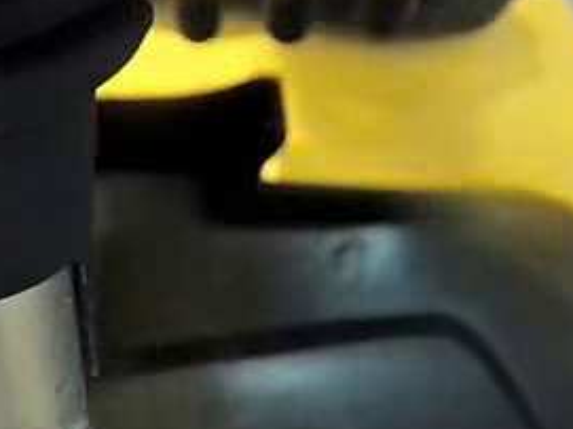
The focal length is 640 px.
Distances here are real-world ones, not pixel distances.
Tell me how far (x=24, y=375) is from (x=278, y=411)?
8.3cm

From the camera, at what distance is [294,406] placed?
5.86 inches

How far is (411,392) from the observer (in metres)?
0.162

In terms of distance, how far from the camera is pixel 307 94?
0.227 metres

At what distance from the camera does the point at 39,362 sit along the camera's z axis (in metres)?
0.073

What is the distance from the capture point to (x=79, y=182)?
65 millimetres

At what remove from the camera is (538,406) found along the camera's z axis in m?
0.176

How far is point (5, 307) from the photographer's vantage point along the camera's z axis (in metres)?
0.065

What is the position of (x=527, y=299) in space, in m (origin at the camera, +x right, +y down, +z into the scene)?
(0.066, 0.023, 0.192)

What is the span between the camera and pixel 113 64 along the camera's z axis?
6.1cm

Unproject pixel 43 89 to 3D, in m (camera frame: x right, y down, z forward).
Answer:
(-0.021, -0.011, 0.054)

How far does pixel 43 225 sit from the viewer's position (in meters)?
0.063

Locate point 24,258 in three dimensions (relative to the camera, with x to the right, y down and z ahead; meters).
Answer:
(-0.027, 0.005, 0.064)
